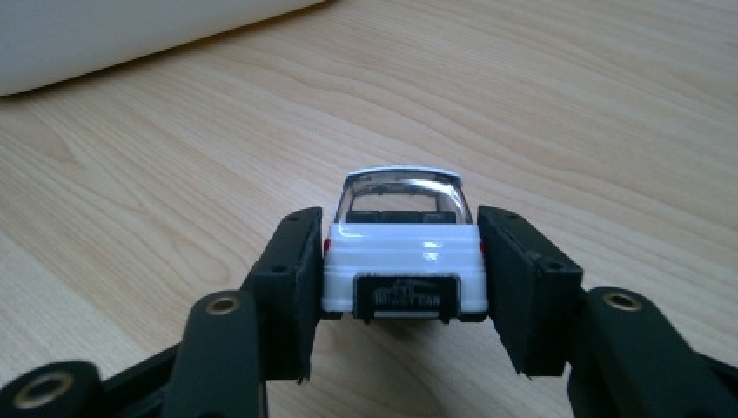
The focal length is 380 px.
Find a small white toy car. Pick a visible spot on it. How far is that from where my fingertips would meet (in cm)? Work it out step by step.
Where the fingertips would meet: at (398, 231), depth: about 11.2 cm
Small white toy car: at (402, 270), depth: about 8.3 cm
Forward = object depth - fingertip depth = 8.3 - 11.2 = -2.9 cm
Right of the fingertips: about -0.1 cm
Down from the fingertips: about 0.7 cm
Total distance = sqrt(forward^2 + right^2 + down^2) = sqrt((-2.9)^2 + (-0.1)^2 + 0.7^2) = 3.0 cm
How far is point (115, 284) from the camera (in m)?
0.143
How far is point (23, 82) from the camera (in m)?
0.191
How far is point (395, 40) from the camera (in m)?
0.240
